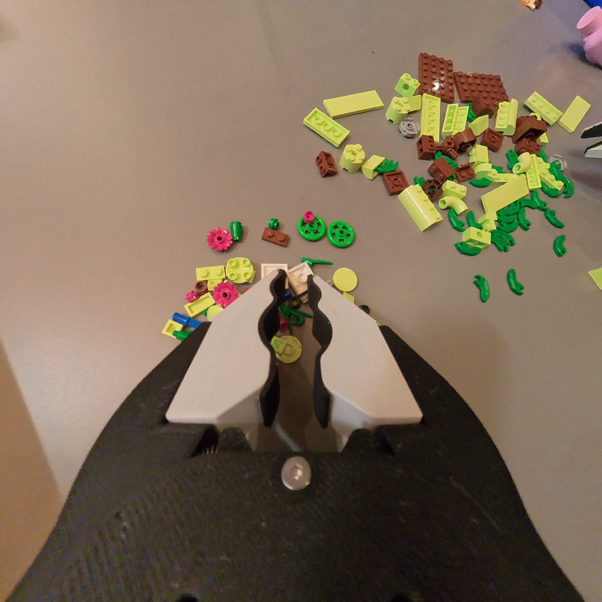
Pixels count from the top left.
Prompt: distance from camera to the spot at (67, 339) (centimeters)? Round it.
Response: about 13 cm

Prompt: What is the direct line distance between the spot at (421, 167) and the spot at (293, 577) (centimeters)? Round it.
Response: about 24 cm

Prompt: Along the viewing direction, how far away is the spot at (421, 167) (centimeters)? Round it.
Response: about 20 cm

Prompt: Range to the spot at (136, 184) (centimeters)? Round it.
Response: about 16 cm

